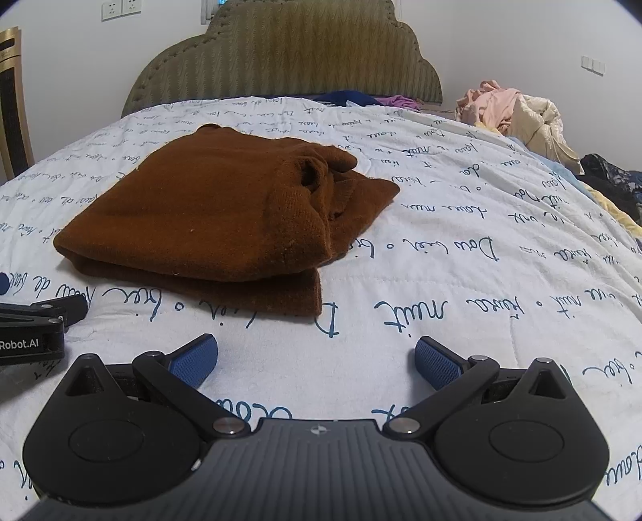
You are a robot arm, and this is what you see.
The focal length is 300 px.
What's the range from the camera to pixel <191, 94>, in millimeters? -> 1019 millimeters from the camera.
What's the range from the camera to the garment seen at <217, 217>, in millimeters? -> 176 millimeters from the camera.
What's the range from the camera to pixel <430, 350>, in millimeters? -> 116 millimeters from the camera.
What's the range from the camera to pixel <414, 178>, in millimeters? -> 318 millimeters from the camera.
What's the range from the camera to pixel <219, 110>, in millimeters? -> 560 millimeters from the camera.
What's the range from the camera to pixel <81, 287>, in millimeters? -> 159 millimeters from the camera.
